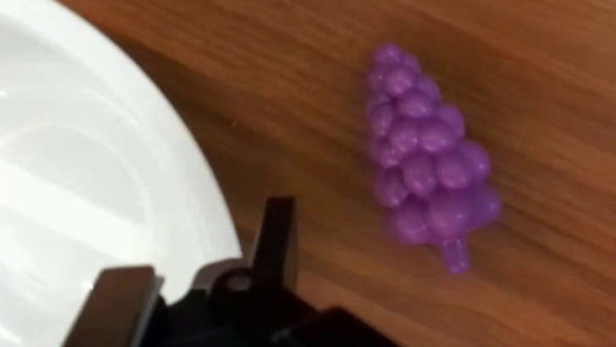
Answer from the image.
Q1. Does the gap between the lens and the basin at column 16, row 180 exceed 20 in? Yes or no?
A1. No

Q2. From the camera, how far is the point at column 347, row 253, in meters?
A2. Around 0.265 m.

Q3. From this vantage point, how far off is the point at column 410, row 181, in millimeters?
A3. That's 215 mm.

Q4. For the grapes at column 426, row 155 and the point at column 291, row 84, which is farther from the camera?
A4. My answer is the point at column 291, row 84.

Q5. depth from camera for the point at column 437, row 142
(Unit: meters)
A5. 0.214 m.

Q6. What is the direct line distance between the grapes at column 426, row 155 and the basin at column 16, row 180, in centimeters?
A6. That's roughly 17.9 cm.

